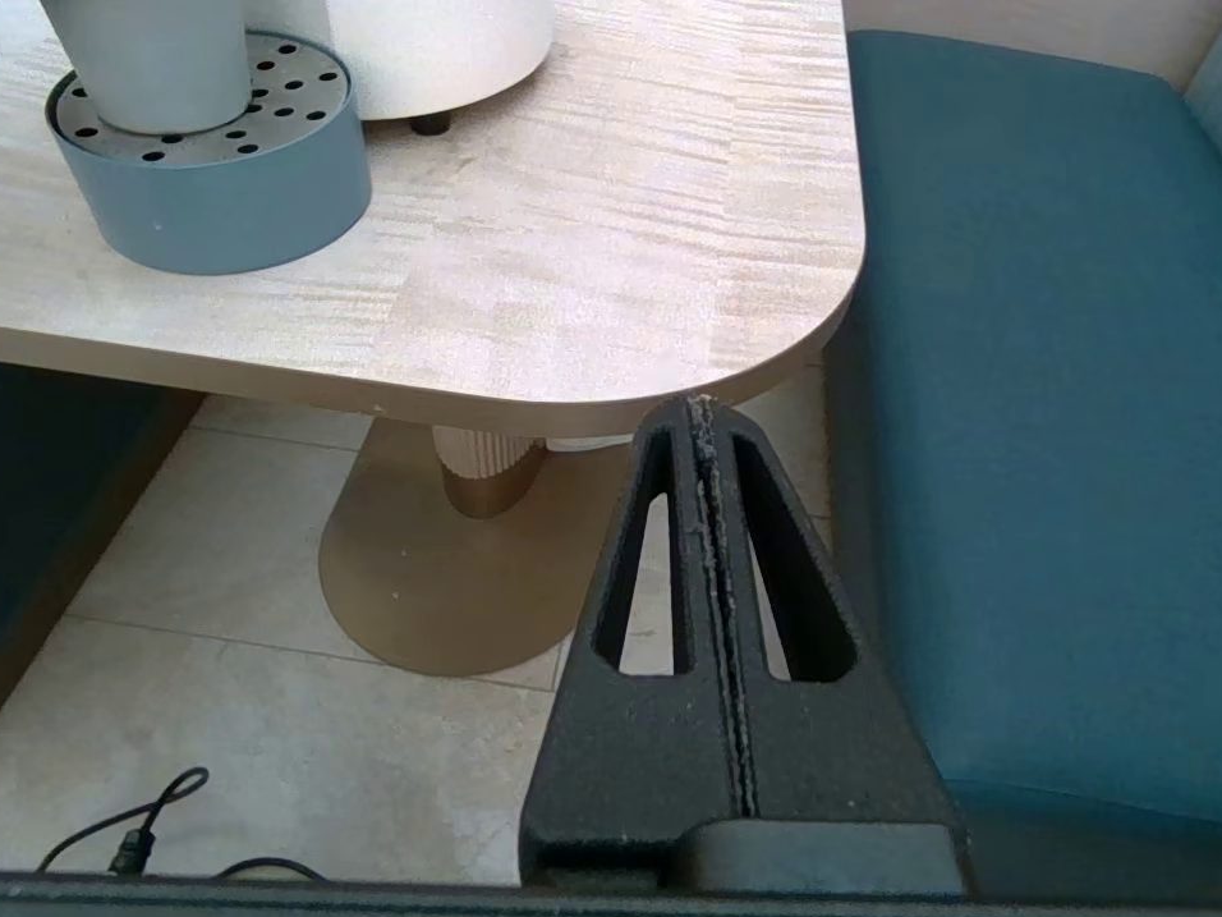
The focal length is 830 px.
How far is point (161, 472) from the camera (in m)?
1.098
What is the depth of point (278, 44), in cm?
39.2
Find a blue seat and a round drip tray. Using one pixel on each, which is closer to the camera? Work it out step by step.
Blue seat: at (1135, 471), depth: about 64.4 cm
Round drip tray: at (221, 200), depth: about 34.9 cm
Depths: 34.9 < 64.4
Closer: round drip tray
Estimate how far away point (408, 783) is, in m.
0.838
